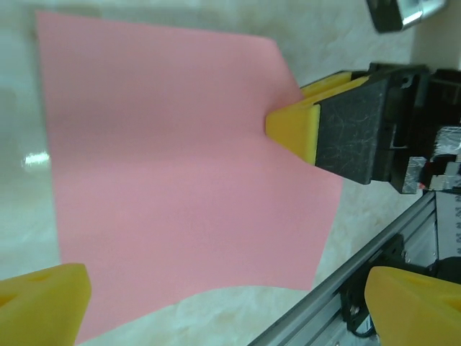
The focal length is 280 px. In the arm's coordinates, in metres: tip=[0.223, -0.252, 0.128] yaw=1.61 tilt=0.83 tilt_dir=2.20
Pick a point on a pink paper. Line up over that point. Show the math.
Pink paper: pixel (180, 203)
Going straight down, the gripper lands at: (104, 224)
Gap right in the picture ≈ 0.054 m
Gap up in the picture ≈ 0.009 m
Picture right, in the arm's axes = (cos(yaw), sin(yaw)) = (cos(1.61), sin(1.61)) = (-0.039, 0.999)
Picture up, in the arm's axes = (-sin(yaw), cos(yaw)) = (-0.999, -0.039)
Move = gap right · picture right + gap up · picture up = 0.054 · (-0.039, 0.999) + 0.009 · (-0.999, -0.039) = (-0.011, 0.054) m
Target = tip + move = (0.223, -0.252) + (-0.011, 0.054) = (0.212, -0.198) m
Length of the move = √((-0.011)² + 0.054²) = 0.055 m
Lined up already (within 0.02 m)? 0.055 ≥ 0.02, so no
